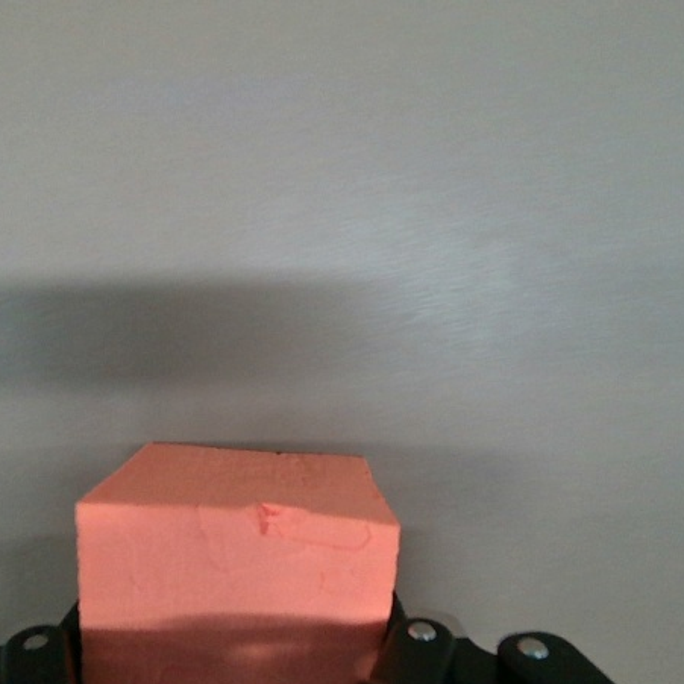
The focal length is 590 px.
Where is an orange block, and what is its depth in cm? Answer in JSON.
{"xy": [238, 567], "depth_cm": 11.2}
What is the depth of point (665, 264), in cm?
15.5
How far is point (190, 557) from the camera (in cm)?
11.2
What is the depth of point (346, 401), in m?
0.16
